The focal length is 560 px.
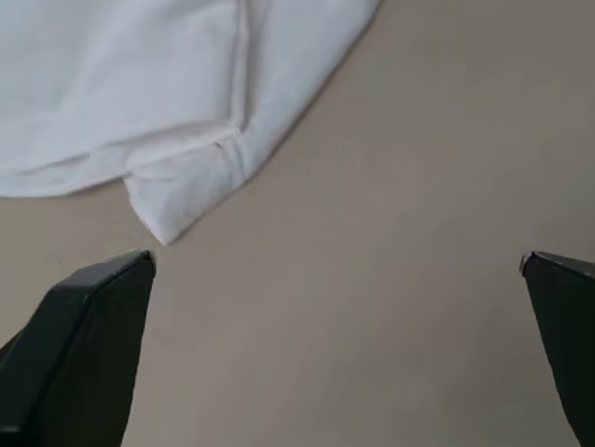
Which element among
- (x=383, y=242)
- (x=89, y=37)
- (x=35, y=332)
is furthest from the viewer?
(x=89, y=37)

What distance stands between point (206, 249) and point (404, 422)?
0.324ft

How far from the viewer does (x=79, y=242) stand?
0.25 metres

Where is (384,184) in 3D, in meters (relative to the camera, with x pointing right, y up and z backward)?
(0.029, 0.013, -0.185)

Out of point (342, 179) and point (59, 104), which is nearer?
point (342, 179)

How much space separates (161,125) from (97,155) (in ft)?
0.14

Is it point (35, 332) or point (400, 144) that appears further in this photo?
point (400, 144)

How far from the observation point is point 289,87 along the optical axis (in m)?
0.21

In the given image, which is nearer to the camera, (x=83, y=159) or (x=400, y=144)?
(x=400, y=144)

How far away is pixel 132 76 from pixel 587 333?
202 mm

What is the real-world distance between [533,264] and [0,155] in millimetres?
263

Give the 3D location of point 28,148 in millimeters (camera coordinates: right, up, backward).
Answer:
(-131, 37, -266)

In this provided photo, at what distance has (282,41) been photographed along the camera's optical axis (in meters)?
0.22

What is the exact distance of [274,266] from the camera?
0.643 ft

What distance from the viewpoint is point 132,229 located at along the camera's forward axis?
233 mm

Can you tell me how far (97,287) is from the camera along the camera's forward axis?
7.5 centimetres

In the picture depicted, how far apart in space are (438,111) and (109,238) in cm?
14.6

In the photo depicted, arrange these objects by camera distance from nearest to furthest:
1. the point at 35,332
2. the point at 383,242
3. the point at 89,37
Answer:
the point at 35,332
the point at 383,242
the point at 89,37

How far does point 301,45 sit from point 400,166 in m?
0.06

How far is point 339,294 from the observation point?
7.12 inches

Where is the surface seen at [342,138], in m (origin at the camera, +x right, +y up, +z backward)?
(0.016, 0.030, -0.199)

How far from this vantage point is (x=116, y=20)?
0.781ft

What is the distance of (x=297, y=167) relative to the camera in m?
0.20
